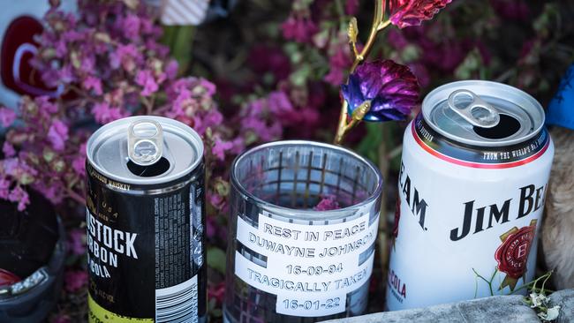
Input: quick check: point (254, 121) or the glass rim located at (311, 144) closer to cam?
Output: The glass rim located at (311, 144)
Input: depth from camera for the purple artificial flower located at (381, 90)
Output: 592 mm
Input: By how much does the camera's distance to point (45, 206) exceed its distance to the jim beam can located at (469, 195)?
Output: 85 mm
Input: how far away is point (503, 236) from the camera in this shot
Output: 585 mm
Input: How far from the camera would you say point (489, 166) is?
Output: 555 mm
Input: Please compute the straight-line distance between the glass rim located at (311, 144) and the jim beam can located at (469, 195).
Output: 94 mm
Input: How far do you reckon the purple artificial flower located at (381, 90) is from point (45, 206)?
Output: 185 mm
